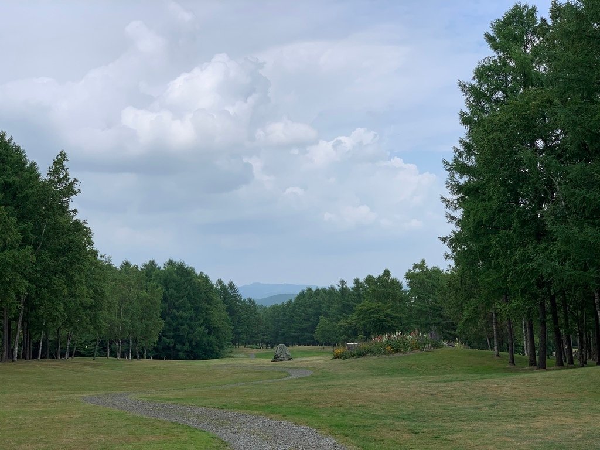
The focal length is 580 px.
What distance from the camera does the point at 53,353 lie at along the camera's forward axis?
74312mm

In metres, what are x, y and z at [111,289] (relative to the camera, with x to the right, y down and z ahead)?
(-22.10, 7.57, 68.25)

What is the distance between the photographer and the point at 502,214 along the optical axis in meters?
28.0

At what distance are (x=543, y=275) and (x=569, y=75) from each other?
8.76 meters

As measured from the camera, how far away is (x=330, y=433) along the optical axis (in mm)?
13867

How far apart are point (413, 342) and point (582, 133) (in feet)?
83.7

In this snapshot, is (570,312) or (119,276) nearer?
(570,312)

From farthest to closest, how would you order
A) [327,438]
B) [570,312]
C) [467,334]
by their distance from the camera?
[467,334]
[570,312]
[327,438]

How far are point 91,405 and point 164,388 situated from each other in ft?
33.6

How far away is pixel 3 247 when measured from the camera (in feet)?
123

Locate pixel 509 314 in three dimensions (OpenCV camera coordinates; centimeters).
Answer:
(1123, 482, 3128)

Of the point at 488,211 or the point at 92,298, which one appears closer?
the point at 488,211

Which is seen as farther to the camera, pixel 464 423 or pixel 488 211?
pixel 488 211

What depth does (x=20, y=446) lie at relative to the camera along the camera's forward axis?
1259 centimetres

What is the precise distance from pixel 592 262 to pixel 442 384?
775 cm

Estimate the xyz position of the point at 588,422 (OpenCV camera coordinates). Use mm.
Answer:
(7092, 4846, 14344)

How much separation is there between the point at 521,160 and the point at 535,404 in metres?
12.3

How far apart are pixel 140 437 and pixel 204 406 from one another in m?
5.88

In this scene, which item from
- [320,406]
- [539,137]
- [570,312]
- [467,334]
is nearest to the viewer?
[320,406]

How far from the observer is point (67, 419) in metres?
16.7

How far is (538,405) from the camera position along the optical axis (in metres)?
17.8

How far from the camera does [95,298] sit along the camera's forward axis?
57.8 m

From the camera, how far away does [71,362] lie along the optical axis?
166ft
